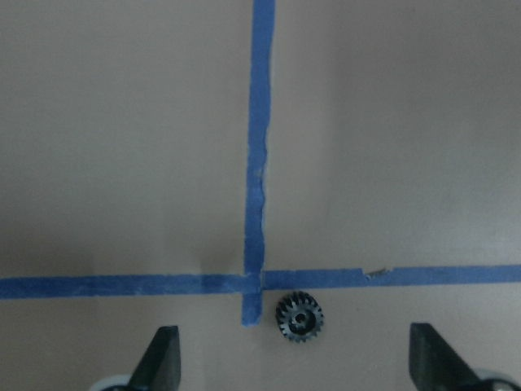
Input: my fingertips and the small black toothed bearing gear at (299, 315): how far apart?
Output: 7 mm.
